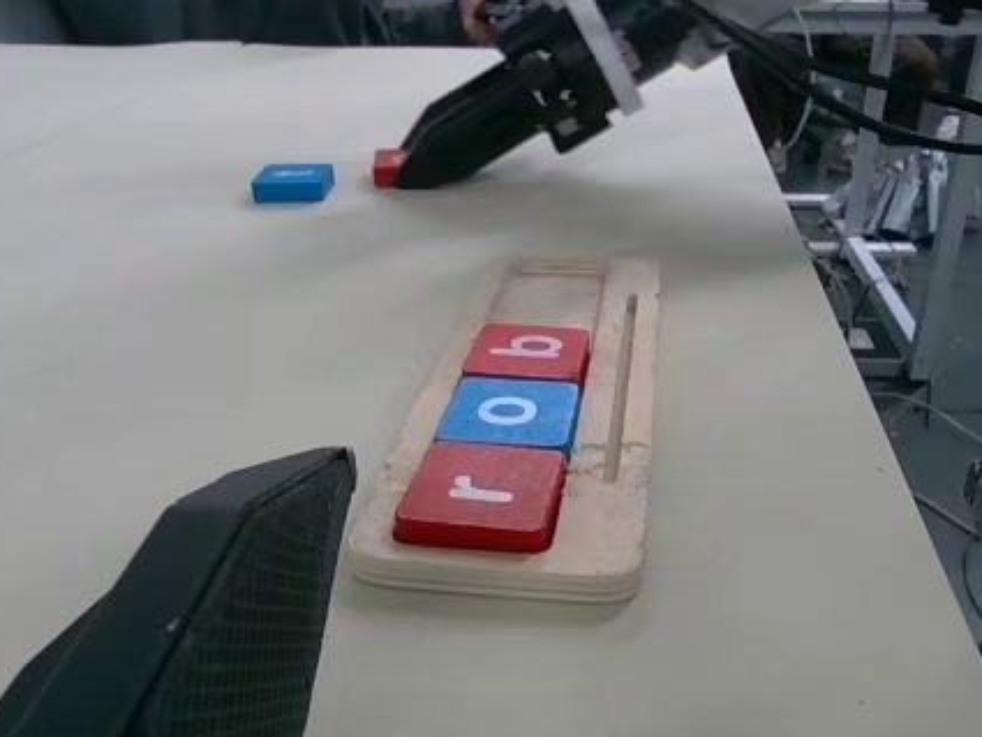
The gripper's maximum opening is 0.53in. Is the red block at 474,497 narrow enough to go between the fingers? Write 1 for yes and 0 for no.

0

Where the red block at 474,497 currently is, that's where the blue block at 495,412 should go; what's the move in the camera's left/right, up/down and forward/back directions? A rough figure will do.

Left: 0in, down: 1in, back: 1in

